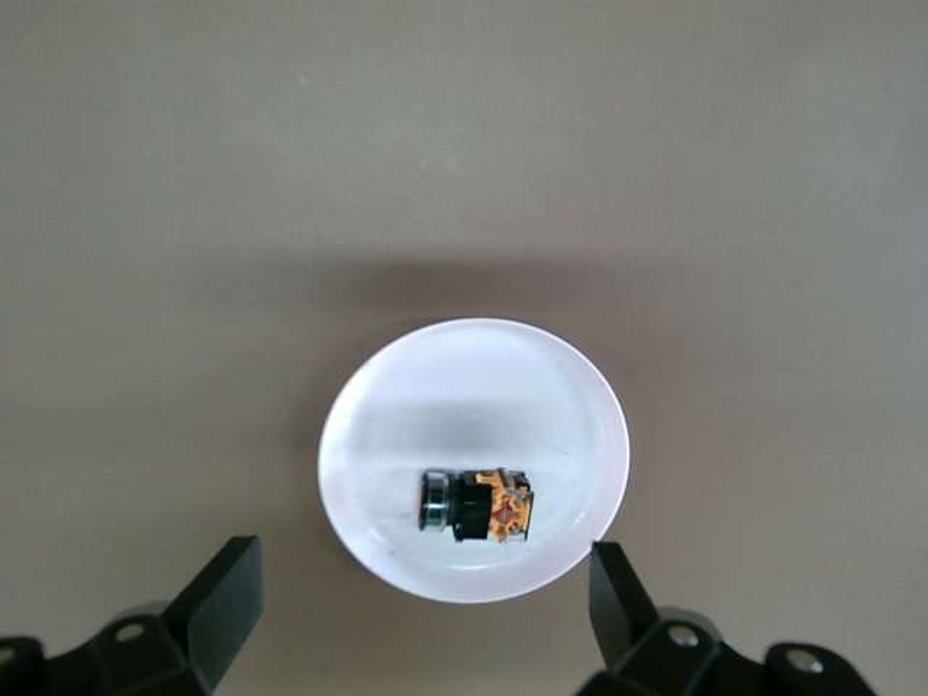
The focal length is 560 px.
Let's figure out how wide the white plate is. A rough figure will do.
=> Around 18 cm, I'd say.
